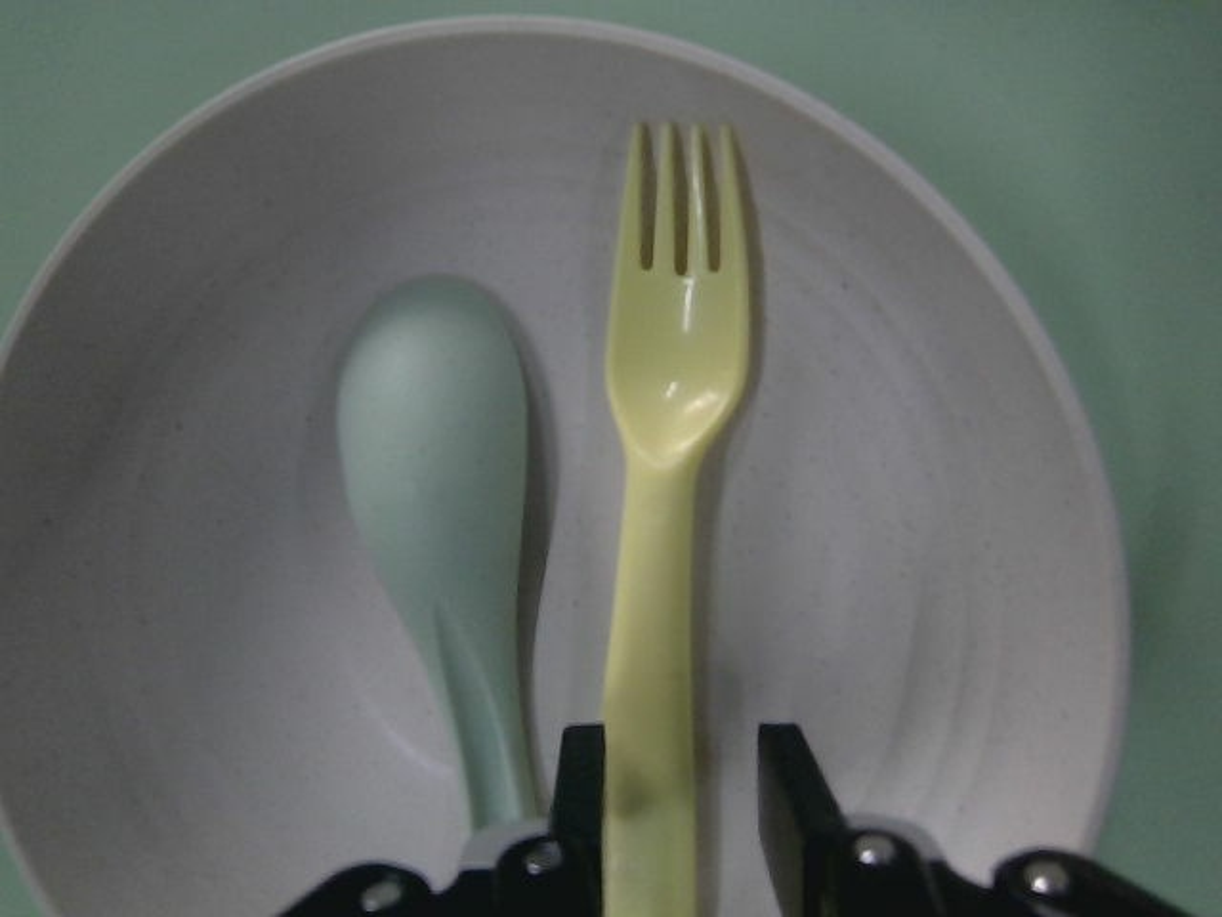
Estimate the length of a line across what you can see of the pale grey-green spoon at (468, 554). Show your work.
Real span ≈ 2.7 cm
Edges: (371, 558), (523, 552)
Span in the image = √((523 − 371)² + (558 − 552)²) = 152 px
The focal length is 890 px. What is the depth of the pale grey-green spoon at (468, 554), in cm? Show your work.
Depth = focal length × real span ÷ span in the image = 890 × 2.7 ÷ 152 = 15.8 cm
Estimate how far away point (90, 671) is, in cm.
17.0
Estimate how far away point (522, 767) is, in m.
0.166
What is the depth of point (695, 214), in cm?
15.1
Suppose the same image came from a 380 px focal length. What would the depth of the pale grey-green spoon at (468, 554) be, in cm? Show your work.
Depth = focal length × real span ÷ span in the image = 380 × 2.7 ÷ 152 = 6.8 cm
